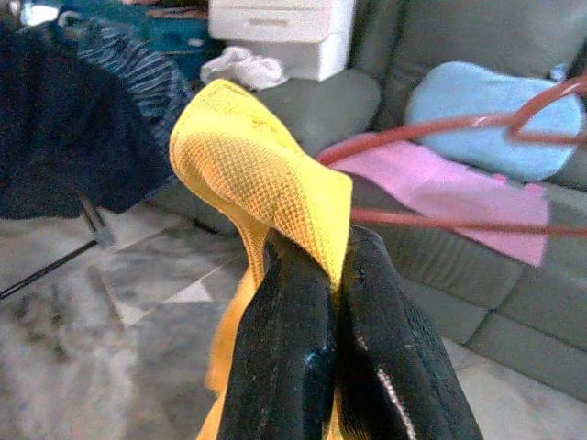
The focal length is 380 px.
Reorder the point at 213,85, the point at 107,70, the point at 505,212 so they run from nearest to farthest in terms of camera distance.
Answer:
the point at 213,85, the point at 107,70, the point at 505,212

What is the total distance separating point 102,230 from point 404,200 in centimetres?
95.2

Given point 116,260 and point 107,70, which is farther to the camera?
point 116,260

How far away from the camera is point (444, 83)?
42.59 inches

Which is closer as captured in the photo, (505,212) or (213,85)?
(213,85)

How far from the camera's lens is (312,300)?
0.062 meters

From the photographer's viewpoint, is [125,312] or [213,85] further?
[125,312]

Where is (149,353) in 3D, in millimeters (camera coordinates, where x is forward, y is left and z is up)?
(938, 379, -339)

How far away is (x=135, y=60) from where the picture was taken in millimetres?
739

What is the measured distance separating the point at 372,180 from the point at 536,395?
722 mm

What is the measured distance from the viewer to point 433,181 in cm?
96.5

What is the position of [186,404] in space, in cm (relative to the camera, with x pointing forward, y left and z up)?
(85.0, 25.7, -42.6)

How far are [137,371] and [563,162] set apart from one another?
1253 millimetres

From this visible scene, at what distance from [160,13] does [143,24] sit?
71 mm

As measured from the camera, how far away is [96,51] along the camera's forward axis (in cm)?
70.9

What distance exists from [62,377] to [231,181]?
1.030 meters

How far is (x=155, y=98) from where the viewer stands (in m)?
0.754

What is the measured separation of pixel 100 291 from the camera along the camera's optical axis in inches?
42.64

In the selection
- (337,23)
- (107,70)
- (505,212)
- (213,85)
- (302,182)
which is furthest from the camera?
(337,23)

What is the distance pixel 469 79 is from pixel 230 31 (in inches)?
27.25

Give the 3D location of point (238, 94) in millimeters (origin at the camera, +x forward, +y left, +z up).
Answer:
(100, 16, 34)

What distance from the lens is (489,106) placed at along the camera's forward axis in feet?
3.379

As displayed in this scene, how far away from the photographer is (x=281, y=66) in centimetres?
105.6
